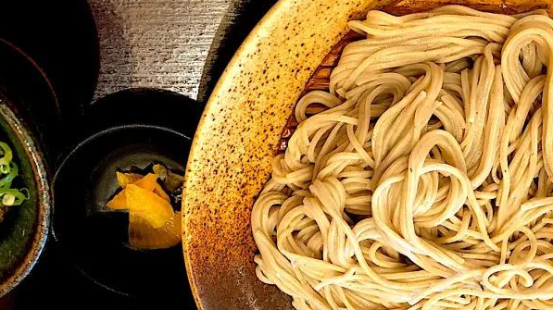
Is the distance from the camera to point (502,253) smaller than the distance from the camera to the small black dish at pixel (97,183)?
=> yes
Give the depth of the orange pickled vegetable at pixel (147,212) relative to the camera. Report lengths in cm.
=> The range from the camera to the orange pickled vegetable at pixel (147,212) is 34.7 centimeters.
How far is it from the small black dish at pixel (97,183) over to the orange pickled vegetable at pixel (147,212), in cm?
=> The segment joining the small black dish at pixel (97,183) and the orange pickled vegetable at pixel (147,212) has a length of 3.5 centimeters.
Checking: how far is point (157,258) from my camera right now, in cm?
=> From the viewpoint of this photo, point (157,258) is 36.8 centimeters away.
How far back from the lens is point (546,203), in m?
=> From the lens, point (546,203) is about 0.295 meters away.
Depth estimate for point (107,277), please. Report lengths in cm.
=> The distance between the lens and point (107,277) is 35.8 centimeters.
